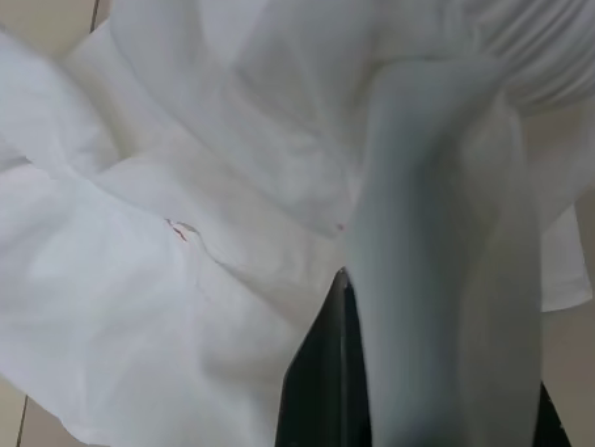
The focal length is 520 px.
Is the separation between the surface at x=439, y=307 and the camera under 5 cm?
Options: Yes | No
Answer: No
